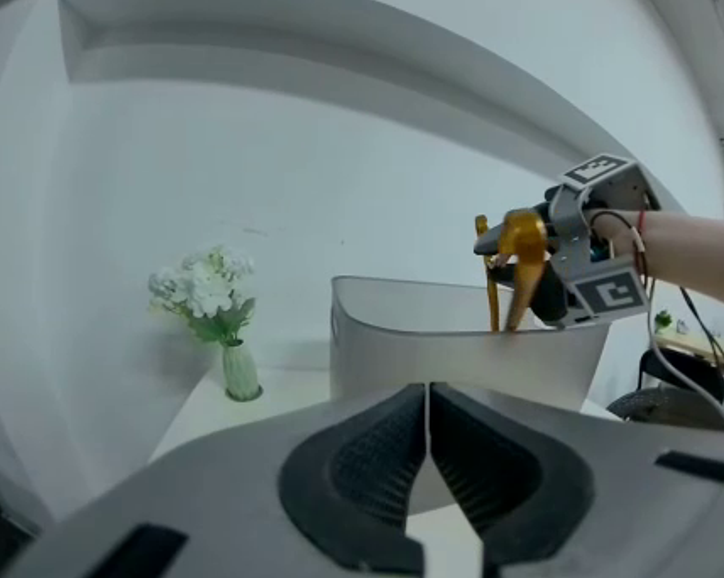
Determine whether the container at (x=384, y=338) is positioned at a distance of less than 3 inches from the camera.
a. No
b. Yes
a
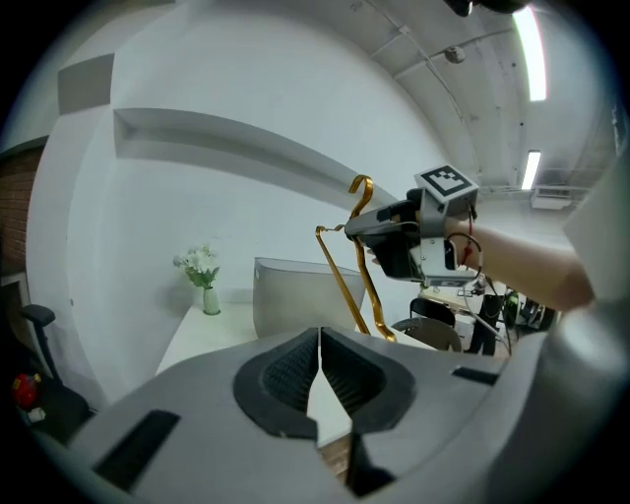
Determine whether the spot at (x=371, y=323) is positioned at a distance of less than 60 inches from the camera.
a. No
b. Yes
b
